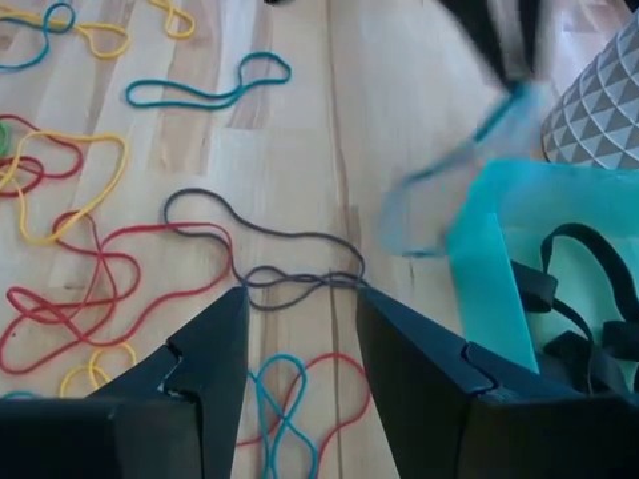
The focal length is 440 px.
Is the TCP nearer the white patterned plant pot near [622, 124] or the mint-green bin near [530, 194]? Tell me briefly.

Looks like the mint-green bin.

